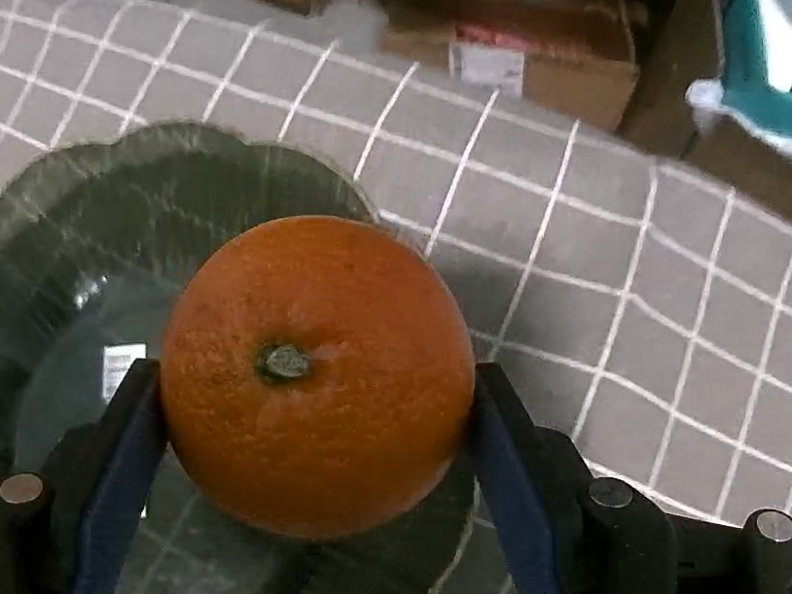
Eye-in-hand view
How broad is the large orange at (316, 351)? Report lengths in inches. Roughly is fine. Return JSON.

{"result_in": 2}

